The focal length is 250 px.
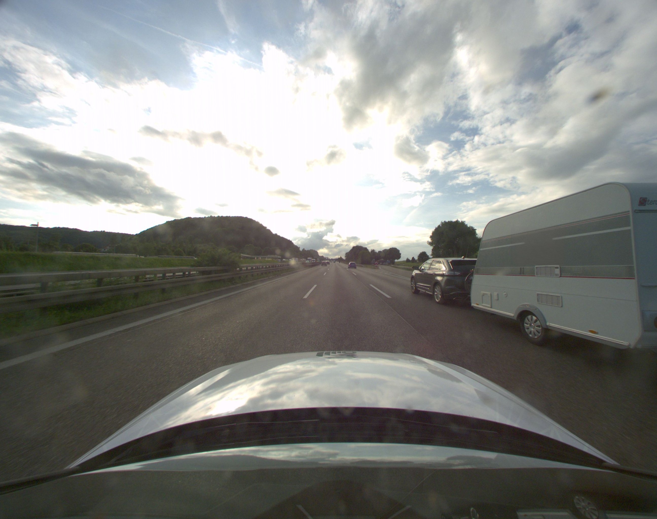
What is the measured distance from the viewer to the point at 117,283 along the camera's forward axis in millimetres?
7726

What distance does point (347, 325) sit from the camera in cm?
582

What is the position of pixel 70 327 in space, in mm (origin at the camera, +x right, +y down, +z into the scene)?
(-6066, 1573, 5667)

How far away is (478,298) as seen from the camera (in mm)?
6659

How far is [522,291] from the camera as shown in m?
4.68

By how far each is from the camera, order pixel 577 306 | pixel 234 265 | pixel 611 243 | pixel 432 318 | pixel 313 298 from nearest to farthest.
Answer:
1. pixel 611 243
2. pixel 577 306
3. pixel 432 318
4. pixel 313 298
5. pixel 234 265

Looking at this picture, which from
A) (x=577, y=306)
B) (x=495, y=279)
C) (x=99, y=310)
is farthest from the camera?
(x=99, y=310)

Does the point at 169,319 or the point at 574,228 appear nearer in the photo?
the point at 574,228

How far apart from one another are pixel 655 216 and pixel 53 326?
1049cm

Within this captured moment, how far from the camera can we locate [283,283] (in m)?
17.0

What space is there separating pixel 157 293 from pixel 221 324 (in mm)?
5804

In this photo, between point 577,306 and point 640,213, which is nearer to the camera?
point 640,213

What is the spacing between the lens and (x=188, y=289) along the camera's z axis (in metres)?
11.0

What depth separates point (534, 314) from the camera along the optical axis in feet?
14.4

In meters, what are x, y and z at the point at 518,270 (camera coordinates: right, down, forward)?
(3.58, 0.23, 4.74)

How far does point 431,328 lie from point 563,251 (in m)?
2.73

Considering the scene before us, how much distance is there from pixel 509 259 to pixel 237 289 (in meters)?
12.6

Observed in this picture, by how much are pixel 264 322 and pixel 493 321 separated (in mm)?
5717

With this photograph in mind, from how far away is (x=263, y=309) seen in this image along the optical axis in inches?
314

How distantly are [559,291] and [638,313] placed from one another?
3.37 ft

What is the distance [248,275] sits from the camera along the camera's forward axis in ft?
68.3

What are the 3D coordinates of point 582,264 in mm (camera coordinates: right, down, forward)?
(3550, 88, 3503)

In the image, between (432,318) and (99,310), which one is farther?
(99,310)
